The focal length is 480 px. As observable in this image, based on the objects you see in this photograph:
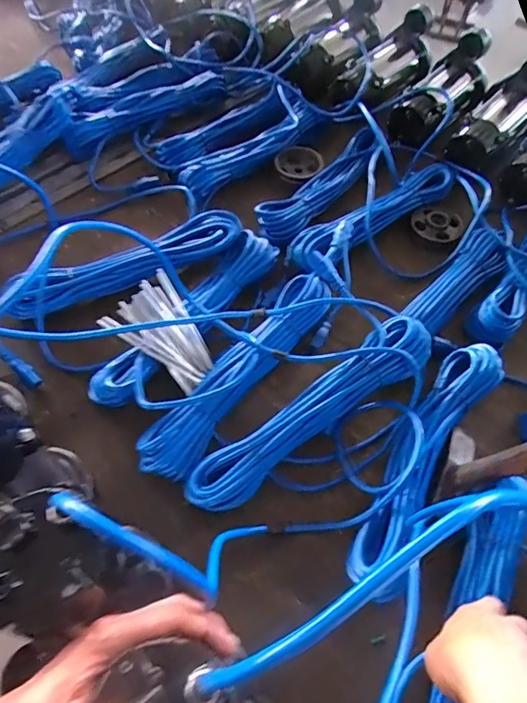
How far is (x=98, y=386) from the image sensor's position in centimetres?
61.2

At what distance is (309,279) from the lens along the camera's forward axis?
68.5cm

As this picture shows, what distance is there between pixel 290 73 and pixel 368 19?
24.6 cm

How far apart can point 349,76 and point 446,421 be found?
0.756 m

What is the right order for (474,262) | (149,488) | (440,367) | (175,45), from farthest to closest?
(175,45)
(474,262)
(440,367)
(149,488)

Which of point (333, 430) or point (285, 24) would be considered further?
point (285, 24)

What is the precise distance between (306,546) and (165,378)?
0.268 metres

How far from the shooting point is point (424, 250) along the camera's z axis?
0.856m

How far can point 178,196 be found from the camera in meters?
0.823

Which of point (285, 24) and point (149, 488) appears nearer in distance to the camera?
point (149, 488)

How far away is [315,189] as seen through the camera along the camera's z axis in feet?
2.744

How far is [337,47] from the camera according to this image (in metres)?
1.060

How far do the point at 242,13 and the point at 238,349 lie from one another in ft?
3.211

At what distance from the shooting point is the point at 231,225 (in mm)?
731

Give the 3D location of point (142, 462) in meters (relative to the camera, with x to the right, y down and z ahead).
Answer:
(-0.140, 0.129, 0.564)

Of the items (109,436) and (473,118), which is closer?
(109,436)

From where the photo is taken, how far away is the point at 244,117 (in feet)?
3.030

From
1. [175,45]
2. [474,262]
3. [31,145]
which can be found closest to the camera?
[474,262]

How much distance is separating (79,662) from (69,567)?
53 millimetres

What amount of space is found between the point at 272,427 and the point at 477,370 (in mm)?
285

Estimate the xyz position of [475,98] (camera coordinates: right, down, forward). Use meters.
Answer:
(0.465, -0.554, 1.003)

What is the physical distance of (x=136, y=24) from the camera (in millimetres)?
1125

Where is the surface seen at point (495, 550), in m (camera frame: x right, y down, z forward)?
(0.246, 0.211, 0.512)
